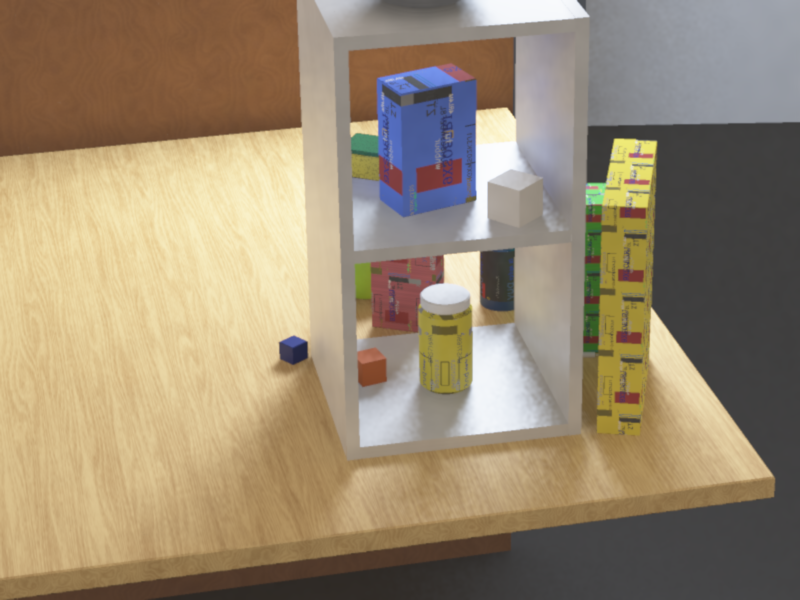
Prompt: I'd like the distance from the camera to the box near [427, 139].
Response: about 8.8 feet

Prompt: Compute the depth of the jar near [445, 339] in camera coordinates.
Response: about 9.2 feet

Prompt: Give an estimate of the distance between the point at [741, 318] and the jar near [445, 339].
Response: about 7.7 feet

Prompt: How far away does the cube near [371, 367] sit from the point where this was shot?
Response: about 9.4 feet

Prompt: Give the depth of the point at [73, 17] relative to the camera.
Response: about 11.7 feet

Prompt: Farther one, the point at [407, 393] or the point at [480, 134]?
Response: the point at [480, 134]

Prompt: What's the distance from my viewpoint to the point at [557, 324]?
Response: about 9.2 feet

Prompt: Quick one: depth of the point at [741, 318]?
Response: about 16.6 feet

